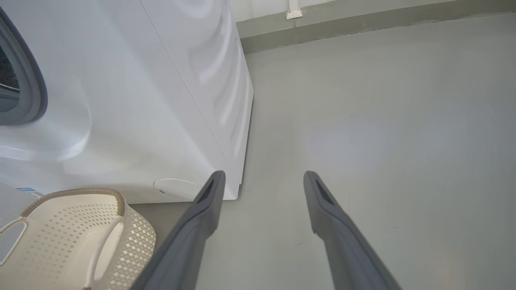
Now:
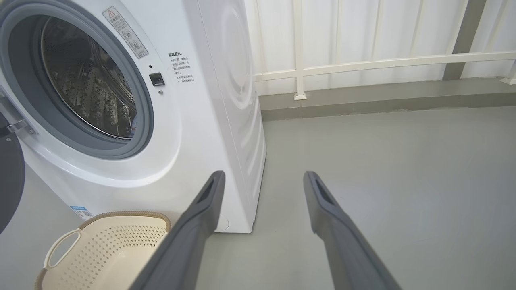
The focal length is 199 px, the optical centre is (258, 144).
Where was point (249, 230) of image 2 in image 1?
[234, 196]
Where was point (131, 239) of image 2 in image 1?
[94, 218]
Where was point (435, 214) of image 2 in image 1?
[478, 156]
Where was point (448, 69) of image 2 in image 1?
out of view
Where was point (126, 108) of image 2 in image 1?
hidden
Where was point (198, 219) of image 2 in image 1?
on the gripper
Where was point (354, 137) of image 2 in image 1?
[366, 61]
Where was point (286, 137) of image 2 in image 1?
[278, 71]
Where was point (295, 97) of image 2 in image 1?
[287, 15]
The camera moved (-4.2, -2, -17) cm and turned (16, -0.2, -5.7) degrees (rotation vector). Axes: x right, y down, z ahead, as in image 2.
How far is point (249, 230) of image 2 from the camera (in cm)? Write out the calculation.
Match in image 1: (234, 196)
Lens distortion: small
Corrected for the turn = (234, 196) rotated by (-16, 0.2, 5.7) degrees = (223, 259)
Parallax in y = 259 - 230 = 29 px
Pixels from centre = 259 - 144 = 115 px
Depth = (focal length · move down - pixels from centre · move ahead) / parallax = (199 · (-2) - 115 · (-17)) / 29 = (-398 - (-1955)) / 29 = 1557 / 29 = 53.7 cm
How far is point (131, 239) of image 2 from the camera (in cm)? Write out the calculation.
Match in image 1: (94, 218)
Lens distortion: too large to triangulate
Depth ≈ 57.4 cm
